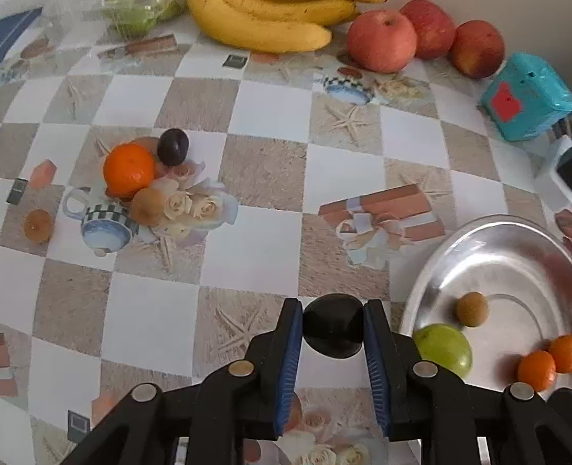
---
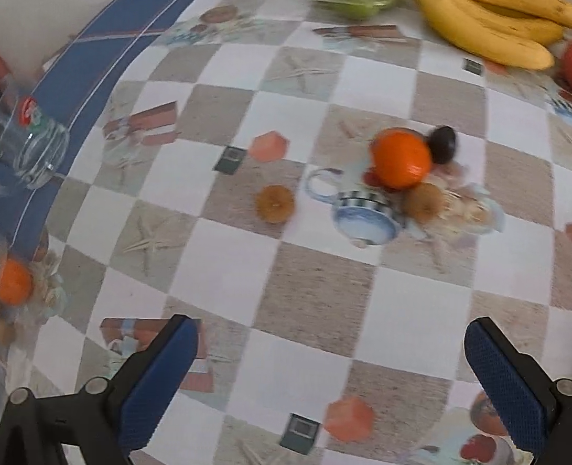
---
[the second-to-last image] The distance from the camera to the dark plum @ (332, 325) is 116 millimeters.
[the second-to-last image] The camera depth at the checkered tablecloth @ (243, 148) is 251 millimeters.
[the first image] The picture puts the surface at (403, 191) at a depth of 253 millimeters.
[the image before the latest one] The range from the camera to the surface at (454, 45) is 312 millimeters.
